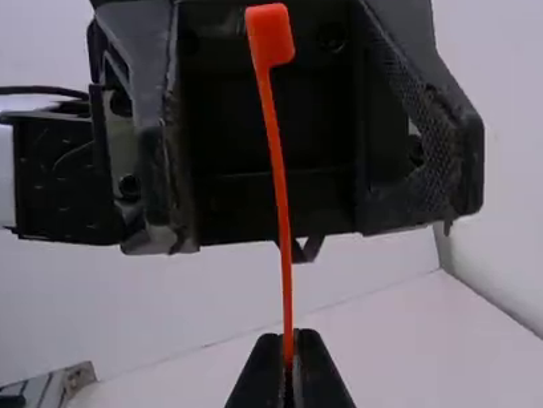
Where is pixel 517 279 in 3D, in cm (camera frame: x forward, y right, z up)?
(75.5, 36.0, -11.0)

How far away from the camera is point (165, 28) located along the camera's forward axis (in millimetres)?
119

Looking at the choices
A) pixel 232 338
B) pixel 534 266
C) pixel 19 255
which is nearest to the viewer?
pixel 534 266

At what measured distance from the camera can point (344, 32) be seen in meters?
0.144

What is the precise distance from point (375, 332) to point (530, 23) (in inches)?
19.16

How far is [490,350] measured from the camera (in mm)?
703

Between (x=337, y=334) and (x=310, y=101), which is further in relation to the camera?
(x=337, y=334)

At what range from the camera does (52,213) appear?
23.4 cm

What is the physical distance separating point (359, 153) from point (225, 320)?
30.72 inches

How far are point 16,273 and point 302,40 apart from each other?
2.600ft

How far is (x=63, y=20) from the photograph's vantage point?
0.743 metres

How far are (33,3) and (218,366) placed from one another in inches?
23.76

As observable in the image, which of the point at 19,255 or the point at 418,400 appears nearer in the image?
the point at 418,400

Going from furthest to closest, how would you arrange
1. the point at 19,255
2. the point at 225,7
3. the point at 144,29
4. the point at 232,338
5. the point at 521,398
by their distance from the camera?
the point at 232,338 → the point at 19,255 → the point at 521,398 → the point at 225,7 → the point at 144,29

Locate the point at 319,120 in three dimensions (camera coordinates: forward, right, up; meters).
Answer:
(0.154, 0.014, 0.025)

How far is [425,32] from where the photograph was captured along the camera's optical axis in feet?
0.391

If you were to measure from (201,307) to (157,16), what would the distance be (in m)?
0.786

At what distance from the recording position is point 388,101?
0.452 ft

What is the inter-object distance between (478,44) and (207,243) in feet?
2.157

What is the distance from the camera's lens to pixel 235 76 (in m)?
0.147

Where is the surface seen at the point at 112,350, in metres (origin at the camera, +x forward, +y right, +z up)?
(0.868, -0.257, -0.235)

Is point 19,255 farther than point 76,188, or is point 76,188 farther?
point 19,255

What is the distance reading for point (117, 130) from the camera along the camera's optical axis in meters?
0.141
